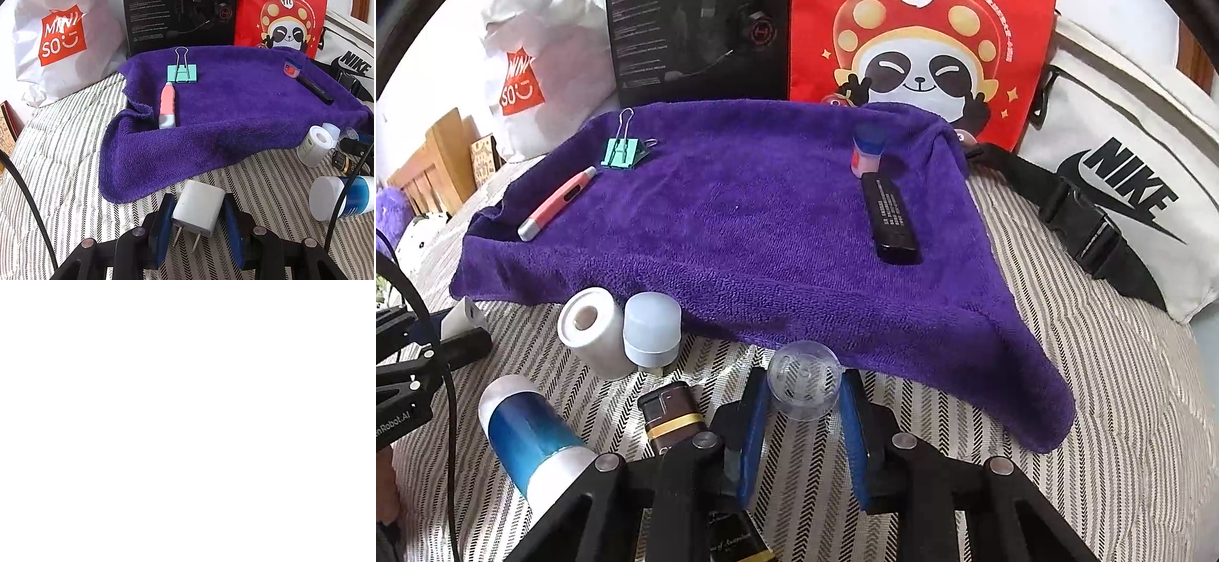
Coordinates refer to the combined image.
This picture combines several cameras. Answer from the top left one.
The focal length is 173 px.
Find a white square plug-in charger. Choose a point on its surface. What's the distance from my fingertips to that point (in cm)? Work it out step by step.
Where the fingertips would meet: at (197, 199), depth ≈ 13.1 cm
White square plug-in charger: at (198, 208), depth ≈ 10.0 cm
Forward = object depth - fingertip depth = 10.0 - 13.1 = -3.1 cm
Right of the fingertips ≈ 0.0 cm
Down from the fingertips ≈ -0.2 cm
Straight-line distance = √(forward² + right² + down²) = √((-3.1)² + 0.0² + (-0.2)²) = 3.1 cm
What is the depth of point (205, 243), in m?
0.107
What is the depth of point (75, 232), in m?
0.104
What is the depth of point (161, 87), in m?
0.223
